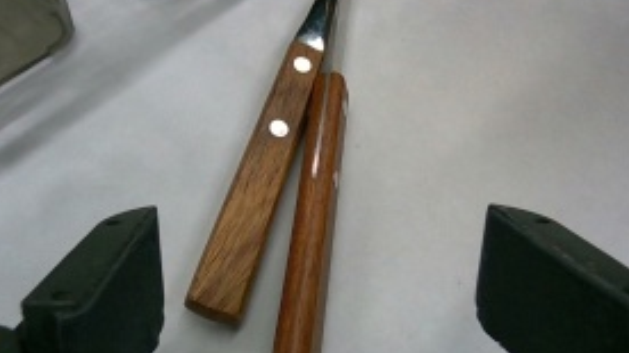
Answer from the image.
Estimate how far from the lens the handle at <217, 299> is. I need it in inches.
5.3 in.
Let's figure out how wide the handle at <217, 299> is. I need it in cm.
The handle at <217, 299>: about 1.5 cm.
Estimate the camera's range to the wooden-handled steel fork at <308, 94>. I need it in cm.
I'd say 16.4 cm.
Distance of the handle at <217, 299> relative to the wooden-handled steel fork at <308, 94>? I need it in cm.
Best guess: 7.4 cm.
